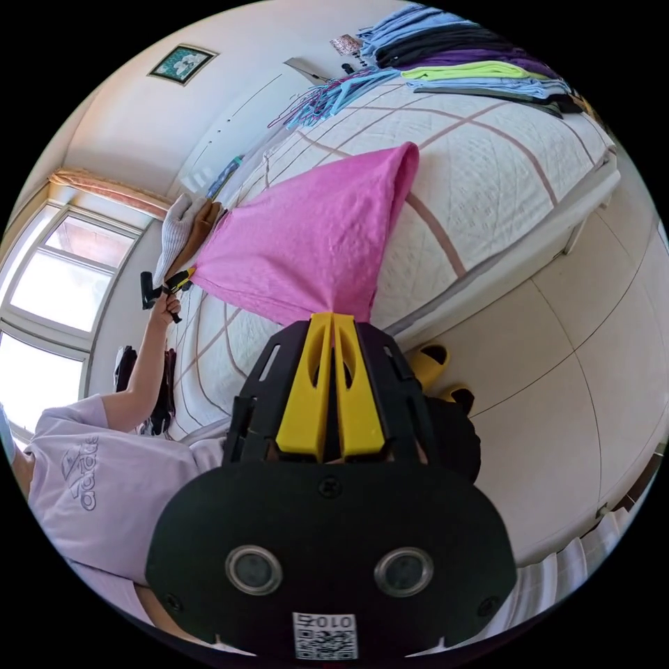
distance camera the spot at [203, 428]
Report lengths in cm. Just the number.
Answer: 50.8
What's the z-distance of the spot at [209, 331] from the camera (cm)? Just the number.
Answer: 40.0
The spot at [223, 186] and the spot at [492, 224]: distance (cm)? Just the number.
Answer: 199.4
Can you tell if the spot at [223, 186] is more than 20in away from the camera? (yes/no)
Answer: yes
